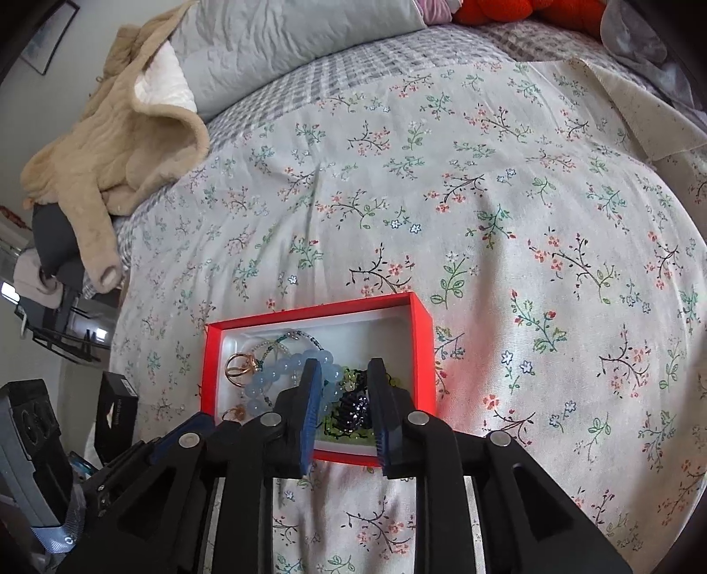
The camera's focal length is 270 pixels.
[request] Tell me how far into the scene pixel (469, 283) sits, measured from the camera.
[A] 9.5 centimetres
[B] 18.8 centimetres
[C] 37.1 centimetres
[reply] B
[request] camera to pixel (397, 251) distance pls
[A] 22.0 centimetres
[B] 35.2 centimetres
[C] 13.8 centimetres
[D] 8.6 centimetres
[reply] A
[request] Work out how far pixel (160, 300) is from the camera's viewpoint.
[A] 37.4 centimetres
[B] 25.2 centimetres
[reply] A
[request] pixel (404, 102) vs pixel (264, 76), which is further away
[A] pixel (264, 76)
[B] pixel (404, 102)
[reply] A
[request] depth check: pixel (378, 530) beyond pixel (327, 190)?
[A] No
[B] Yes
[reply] A
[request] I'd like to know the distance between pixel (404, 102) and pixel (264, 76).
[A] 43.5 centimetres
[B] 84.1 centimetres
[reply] A
